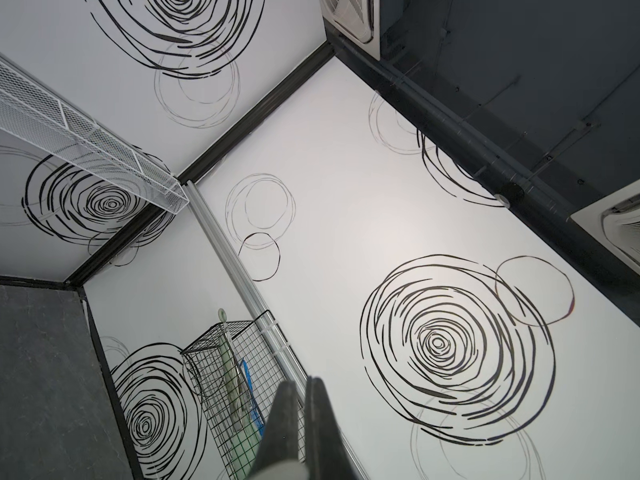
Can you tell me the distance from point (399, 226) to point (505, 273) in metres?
0.207

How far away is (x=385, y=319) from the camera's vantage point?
1.858ft

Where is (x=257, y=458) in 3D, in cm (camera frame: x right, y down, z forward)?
(-1.5, 4.7, 6.1)

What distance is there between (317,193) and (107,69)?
472mm

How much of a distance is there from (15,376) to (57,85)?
1.685 feet

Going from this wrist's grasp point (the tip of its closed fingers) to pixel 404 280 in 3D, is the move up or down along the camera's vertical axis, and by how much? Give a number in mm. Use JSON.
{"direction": "down", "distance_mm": 29}

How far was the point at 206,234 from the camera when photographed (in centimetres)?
71.2

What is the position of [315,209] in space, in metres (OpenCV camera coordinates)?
(-0.014, -0.070, 0.659)

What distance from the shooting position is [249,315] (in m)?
0.634

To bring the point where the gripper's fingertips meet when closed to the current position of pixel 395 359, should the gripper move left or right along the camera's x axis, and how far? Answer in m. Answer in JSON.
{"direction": "right", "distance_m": 0.156}

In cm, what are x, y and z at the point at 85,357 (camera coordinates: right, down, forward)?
(-56.6, 26.4, 60.0)

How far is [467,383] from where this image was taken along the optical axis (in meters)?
0.512

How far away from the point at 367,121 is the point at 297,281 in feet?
1.339

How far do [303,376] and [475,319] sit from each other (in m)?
0.346

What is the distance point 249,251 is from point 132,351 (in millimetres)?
399

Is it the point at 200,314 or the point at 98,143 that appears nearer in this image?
the point at 98,143

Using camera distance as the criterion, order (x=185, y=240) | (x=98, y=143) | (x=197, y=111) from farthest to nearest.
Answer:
(x=185, y=240), (x=197, y=111), (x=98, y=143)

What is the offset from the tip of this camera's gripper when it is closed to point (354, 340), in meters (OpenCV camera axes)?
(0.078, 0.147, 0.476)

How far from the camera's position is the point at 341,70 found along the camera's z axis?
72.9 centimetres

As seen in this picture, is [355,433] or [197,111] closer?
[355,433]

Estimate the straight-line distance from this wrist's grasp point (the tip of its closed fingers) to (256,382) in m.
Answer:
0.542

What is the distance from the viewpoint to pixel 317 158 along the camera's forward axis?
2.256 feet

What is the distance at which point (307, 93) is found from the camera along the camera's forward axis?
73.9 cm

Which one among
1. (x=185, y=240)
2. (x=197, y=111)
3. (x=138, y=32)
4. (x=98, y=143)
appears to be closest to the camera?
(x=138, y=32)

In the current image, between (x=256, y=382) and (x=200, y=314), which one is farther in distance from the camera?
(x=200, y=314)

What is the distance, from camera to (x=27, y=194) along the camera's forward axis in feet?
1.674

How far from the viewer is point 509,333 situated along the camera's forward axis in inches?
20.34
